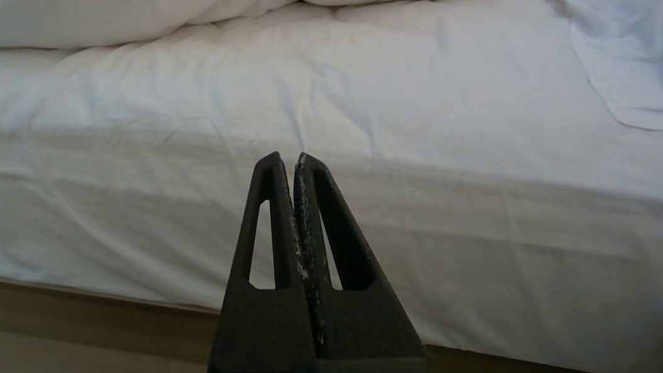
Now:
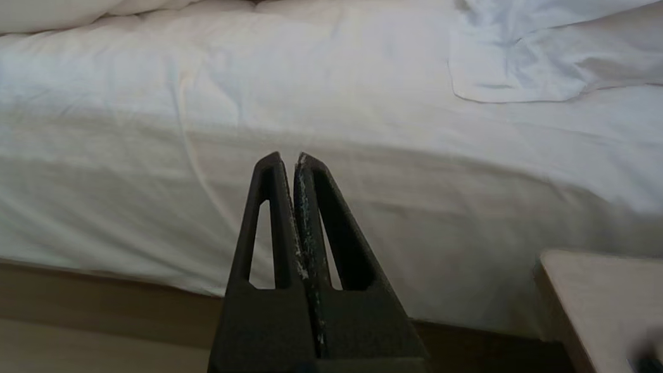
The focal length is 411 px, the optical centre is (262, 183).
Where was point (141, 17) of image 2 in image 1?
[219, 26]
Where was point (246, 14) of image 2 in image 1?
[335, 23]
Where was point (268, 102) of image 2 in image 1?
[402, 129]
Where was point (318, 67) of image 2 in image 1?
[446, 87]
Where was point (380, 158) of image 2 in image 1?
[541, 195]
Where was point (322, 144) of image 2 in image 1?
[472, 178]
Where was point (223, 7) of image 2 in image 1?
[305, 15]
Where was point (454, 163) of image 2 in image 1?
[630, 203]
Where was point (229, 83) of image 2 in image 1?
[352, 106]
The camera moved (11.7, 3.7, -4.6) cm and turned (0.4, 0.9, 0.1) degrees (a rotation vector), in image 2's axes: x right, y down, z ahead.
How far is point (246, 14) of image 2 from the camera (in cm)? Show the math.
Match in image 1: (335, 23)
Lens distortion: small
With the camera's turn undone = (335, 23) rotated by (-0.4, -0.9, -0.1) degrees = (328, 27)
Disparity in x = 328 - 246 = 82 px
Pixels from centre = 328 - 262 = 66 px
Depth = (focal length × move right - pixels from centre × move ahead) / disparity = (411 × 11.7 - 66 × (-4.6)) / 82 = (4808.7 - (-303.6)) / 82 = 5112.3 / 82 = 62.3 cm
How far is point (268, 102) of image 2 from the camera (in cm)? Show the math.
Match in image 1: (402, 129)
Lens distortion: small
With the camera's turn undone = (402, 129) rotated by (-0.4, -0.9, -0.1) degrees = (395, 132)
Disparity in x = 395 - 268 = 127 px
Pixels from centre = 395 - 262 = 133 px
Depth = (focal length × move right - pixels from centre × move ahead) / disparity = (411 × 11.7 - 133 × (-4.6)) / 127 = (4808.7 - (-611.8)) / 127 = 5420.5 / 127 = 42.7 cm
